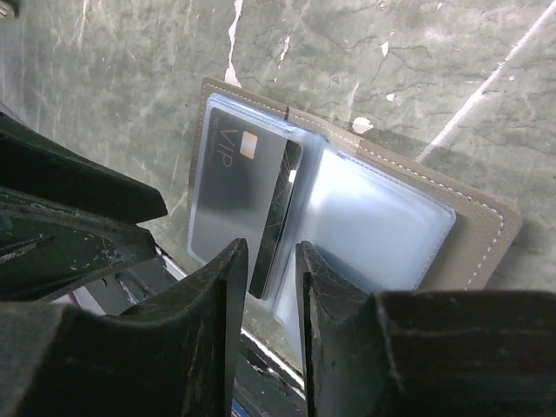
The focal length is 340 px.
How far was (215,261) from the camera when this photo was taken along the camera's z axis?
12.0cm

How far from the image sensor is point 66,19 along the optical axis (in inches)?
11.82

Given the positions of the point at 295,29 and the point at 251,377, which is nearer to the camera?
the point at 295,29

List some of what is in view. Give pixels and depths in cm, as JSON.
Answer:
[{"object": "card holder", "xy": [473, 239], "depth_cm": 11.4}]

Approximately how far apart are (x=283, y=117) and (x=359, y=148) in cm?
4.2

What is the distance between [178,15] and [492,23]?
16.8 cm

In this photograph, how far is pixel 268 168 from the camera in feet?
0.504

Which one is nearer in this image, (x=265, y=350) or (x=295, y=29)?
(x=295, y=29)

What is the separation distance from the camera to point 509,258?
0.110 meters

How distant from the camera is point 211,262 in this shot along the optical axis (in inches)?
4.62

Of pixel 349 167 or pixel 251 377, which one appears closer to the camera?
pixel 349 167

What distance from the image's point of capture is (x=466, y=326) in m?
0.032

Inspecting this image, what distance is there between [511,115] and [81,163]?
0.165m

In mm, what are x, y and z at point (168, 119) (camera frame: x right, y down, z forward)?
(-77, -57, 224)

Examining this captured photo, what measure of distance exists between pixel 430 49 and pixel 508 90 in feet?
0.094

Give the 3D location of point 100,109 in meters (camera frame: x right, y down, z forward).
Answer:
(-0.156, -0.082, 0.287)

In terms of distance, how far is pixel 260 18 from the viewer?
0.160 meters

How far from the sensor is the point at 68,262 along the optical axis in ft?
0.441
